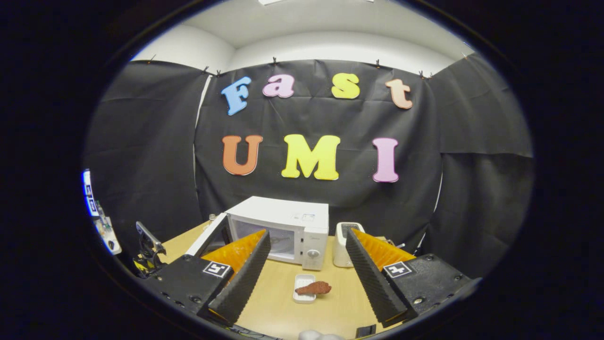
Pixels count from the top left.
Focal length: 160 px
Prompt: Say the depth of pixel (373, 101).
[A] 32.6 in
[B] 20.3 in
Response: A

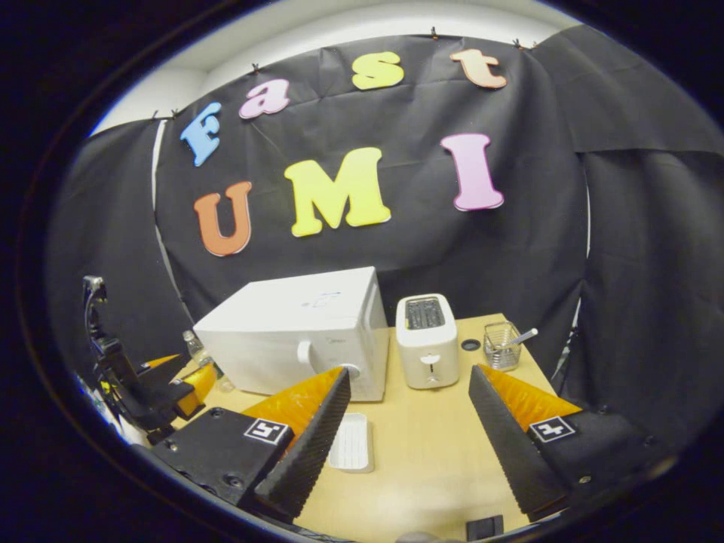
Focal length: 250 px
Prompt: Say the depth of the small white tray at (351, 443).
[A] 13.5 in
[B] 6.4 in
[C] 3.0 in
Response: A

